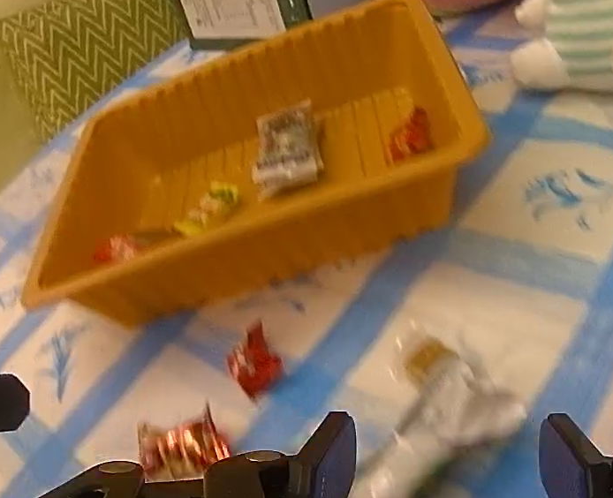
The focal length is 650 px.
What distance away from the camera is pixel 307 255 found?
0.368 meters

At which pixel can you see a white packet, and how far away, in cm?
[440,436], 24.9 cm

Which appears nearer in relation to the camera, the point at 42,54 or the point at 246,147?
the point at 246,147

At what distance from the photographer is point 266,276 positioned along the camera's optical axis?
381 mm

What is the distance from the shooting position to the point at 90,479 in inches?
3.51

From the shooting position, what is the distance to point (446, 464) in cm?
26.1

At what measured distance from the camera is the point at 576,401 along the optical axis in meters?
0.258

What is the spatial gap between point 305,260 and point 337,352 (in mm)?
64

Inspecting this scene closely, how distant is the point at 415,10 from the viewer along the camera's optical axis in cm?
42.6

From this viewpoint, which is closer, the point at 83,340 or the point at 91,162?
the point at 83,340

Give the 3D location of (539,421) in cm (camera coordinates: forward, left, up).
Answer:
(25.8, -9.6, -7.3)

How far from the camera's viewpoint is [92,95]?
1.310 m

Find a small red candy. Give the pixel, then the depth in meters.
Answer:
(254, 360), 0.326 meters

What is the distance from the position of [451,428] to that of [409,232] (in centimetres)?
13.9

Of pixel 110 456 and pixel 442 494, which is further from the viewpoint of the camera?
pixel 110 456

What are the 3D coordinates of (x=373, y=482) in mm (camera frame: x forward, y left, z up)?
(246, -24, -91)

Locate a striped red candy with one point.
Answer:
(181, 442)

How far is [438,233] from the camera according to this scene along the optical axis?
0.363 m

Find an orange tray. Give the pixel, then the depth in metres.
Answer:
(289, 233), 0.347 metres

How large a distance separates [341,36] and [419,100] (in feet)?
0.255

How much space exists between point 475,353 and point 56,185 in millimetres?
452
